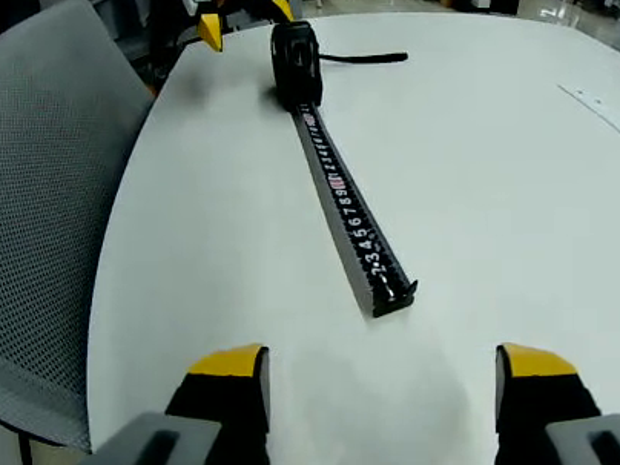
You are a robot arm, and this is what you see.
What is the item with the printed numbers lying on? A white table
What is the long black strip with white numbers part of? A tape measure
Report the depth value at the spot at (545, 114). In m, please. Roughly is fine. Answer in a sentence. The distance between the lens and the spot at (545, 114) is 0.29 metres.
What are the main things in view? Tape measure, white table, grey chair, gripper fingers
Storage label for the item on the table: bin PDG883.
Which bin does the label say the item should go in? The item should go in bin PDG883.
